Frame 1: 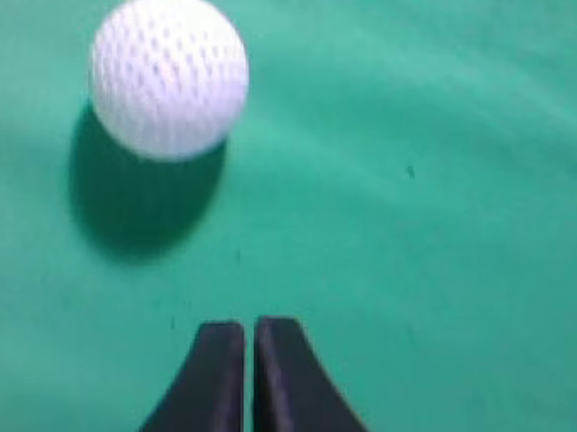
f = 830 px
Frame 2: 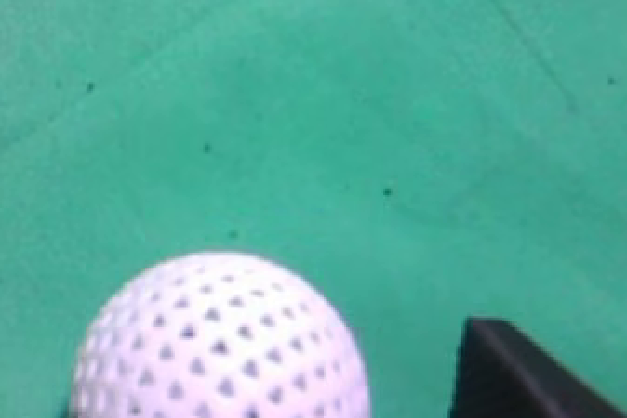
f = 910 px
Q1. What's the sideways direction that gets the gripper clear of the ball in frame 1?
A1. right

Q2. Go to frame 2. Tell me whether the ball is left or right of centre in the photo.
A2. left

